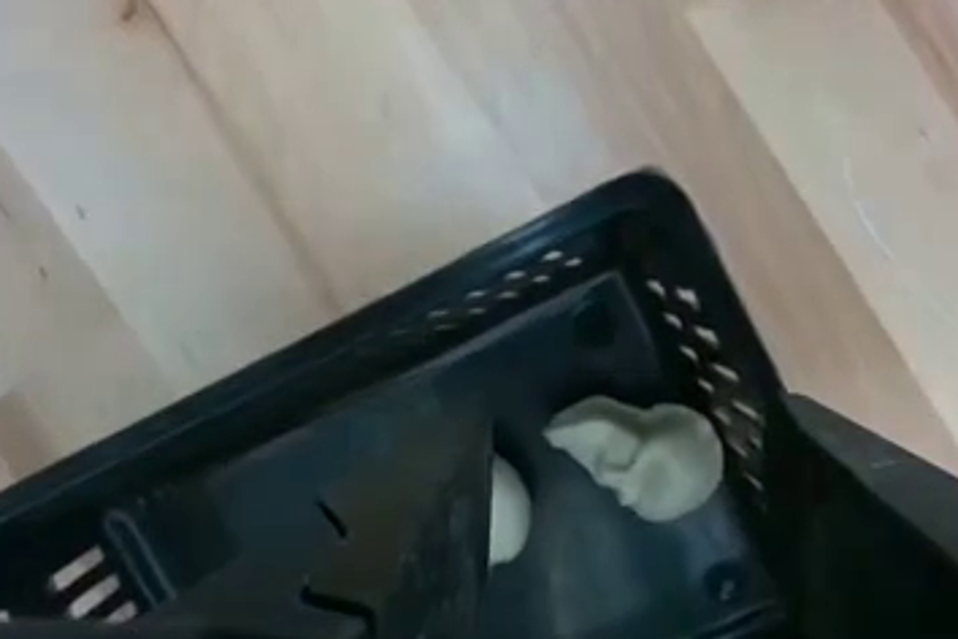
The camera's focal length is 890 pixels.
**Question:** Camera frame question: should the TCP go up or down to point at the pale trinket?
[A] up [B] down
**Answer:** [B]

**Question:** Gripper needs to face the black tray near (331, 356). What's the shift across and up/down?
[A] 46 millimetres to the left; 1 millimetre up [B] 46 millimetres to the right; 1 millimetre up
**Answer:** [A]

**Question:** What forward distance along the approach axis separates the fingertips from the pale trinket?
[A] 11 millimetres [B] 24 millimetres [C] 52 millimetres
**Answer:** [C]

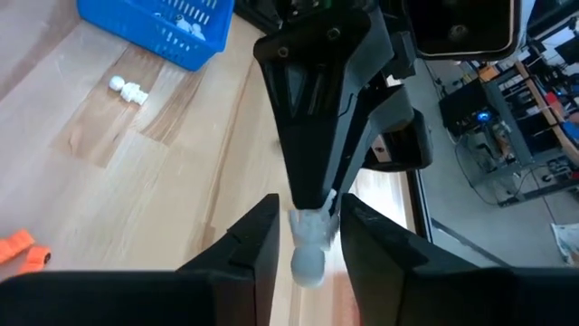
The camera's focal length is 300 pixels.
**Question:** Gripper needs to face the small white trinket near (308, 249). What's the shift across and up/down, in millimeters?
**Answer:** 3 millimetres to the left; 9 millimetres down.

